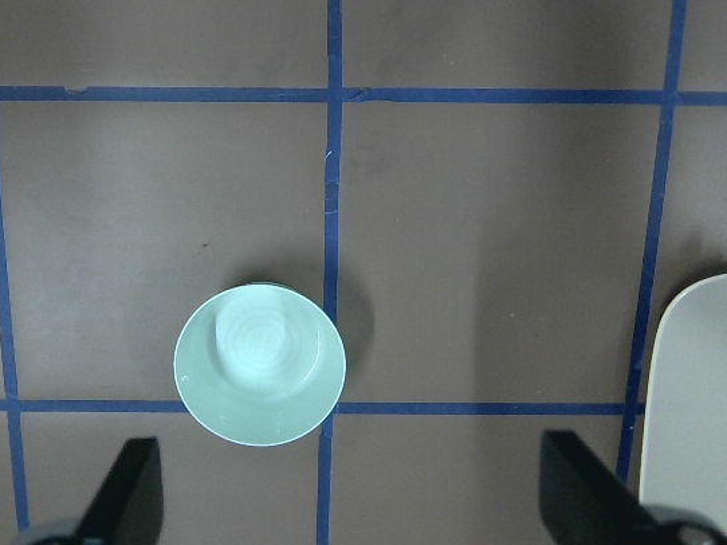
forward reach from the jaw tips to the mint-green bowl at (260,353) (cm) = 31.0
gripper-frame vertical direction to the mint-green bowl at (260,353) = down
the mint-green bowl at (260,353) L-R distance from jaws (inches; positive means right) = -1.7
